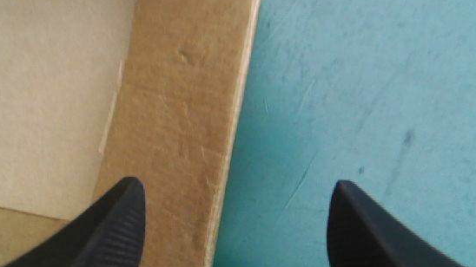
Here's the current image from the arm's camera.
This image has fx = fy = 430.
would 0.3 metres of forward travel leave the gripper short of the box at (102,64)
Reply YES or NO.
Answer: NO.
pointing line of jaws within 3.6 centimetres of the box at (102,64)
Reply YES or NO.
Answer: NO.
